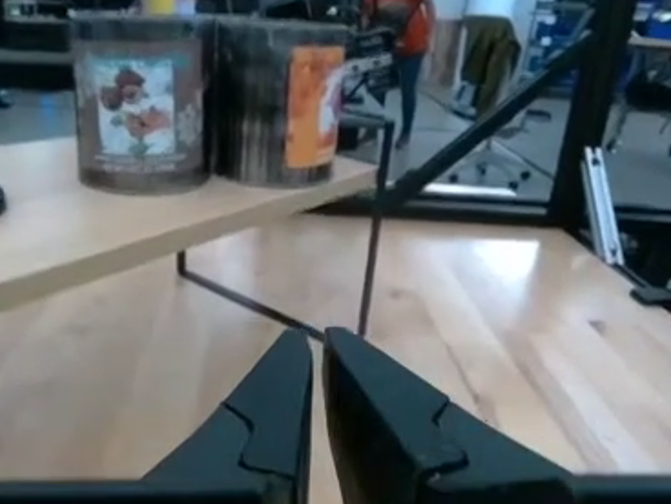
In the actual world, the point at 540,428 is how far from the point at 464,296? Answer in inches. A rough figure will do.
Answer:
8 in.
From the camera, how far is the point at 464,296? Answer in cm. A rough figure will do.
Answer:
58 cm.
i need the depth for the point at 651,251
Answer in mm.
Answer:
826 mm.
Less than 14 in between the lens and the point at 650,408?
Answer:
No.
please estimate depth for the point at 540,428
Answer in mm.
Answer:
399 mm.
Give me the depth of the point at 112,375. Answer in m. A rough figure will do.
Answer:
0.39 m.
